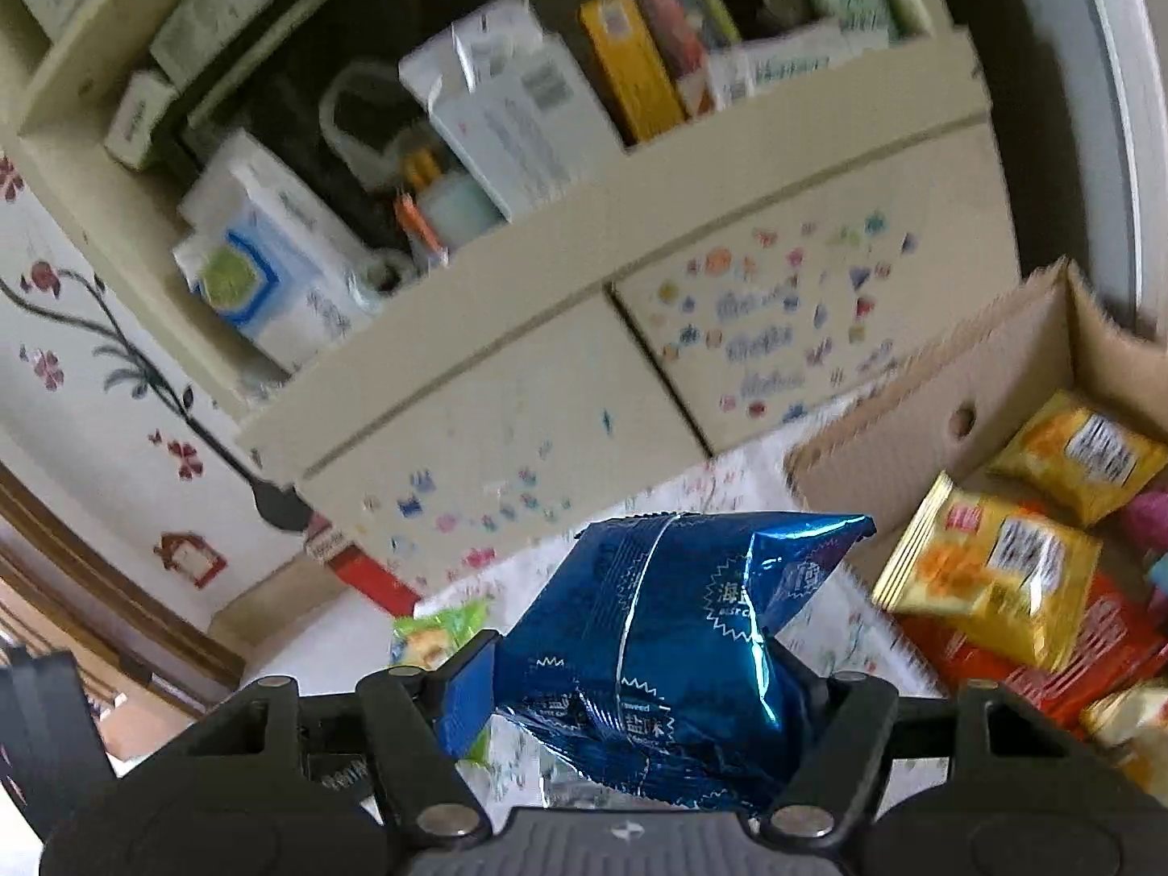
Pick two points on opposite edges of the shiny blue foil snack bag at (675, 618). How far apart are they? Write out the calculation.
Actual span ≈ 6.3 cm
Edge pixels: (627, 792), (705, 514)
Span in the image = √((705 − 627)² + (792 − 514)²) = 289 px
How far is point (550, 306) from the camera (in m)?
0.327
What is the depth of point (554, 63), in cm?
23.4
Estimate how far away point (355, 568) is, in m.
0.688
